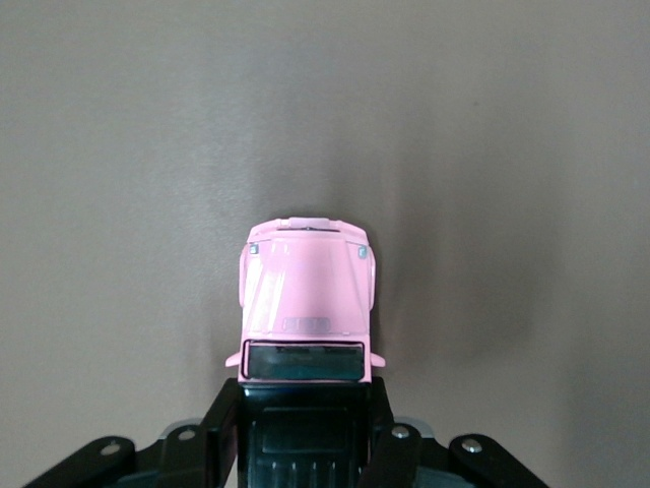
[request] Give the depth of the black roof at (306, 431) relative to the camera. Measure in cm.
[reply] 12.4 cm
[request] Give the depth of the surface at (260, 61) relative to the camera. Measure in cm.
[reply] 15.6 cm
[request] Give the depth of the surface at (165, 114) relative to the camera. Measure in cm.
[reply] 15.8 cm
